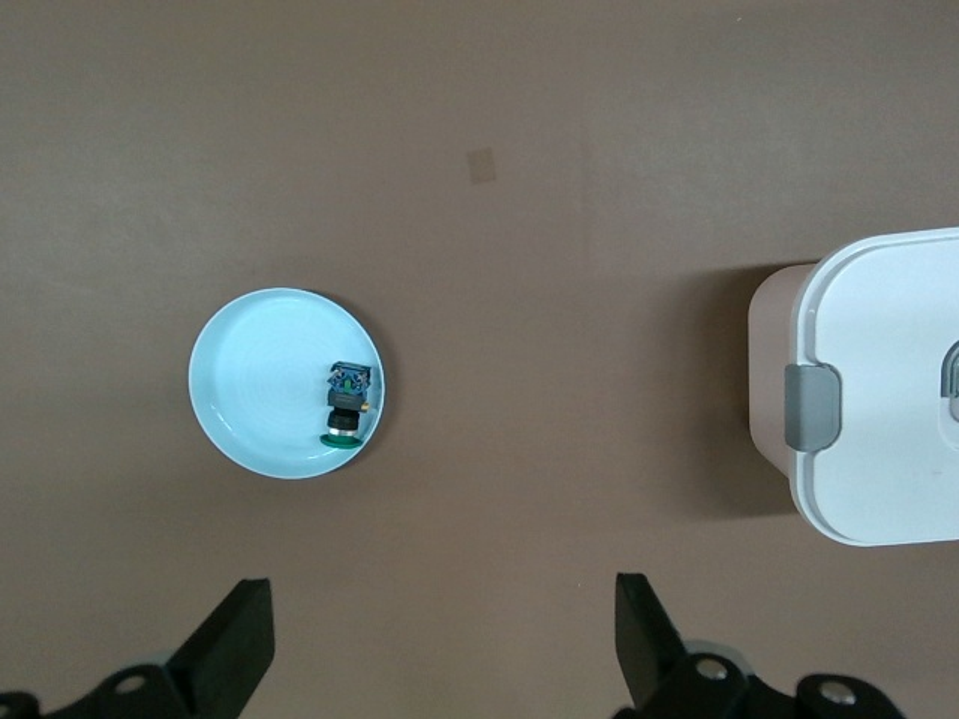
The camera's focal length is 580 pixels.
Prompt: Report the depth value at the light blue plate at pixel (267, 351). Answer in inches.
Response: 22.1 in.

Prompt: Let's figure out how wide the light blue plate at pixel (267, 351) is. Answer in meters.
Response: 0.185 m.

